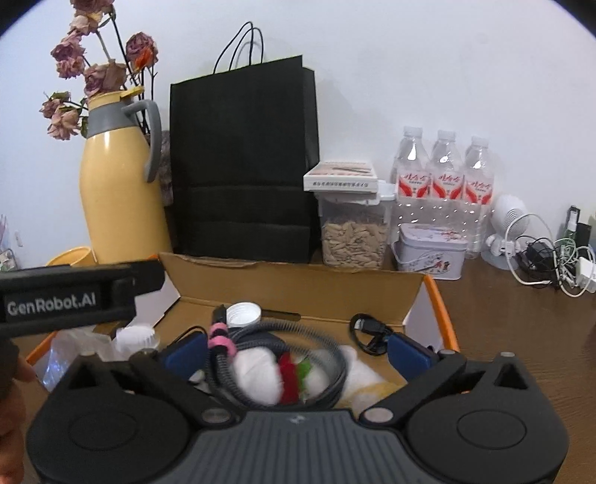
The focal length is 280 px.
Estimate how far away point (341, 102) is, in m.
0.428
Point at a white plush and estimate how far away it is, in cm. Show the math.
Location: (257, 376)
Endpoints: (235, 382), (280, 372)
Size in the image = √((280 − 235)² + (382 − 372)²) = 46 px
Physical size ≈ 2.7 cm
Depth = focal length × physical size ÷ size in the image = 280 × 2.7 ÷ 46 = 16.4 cm
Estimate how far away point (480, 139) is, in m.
0.367
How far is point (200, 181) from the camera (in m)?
0.441
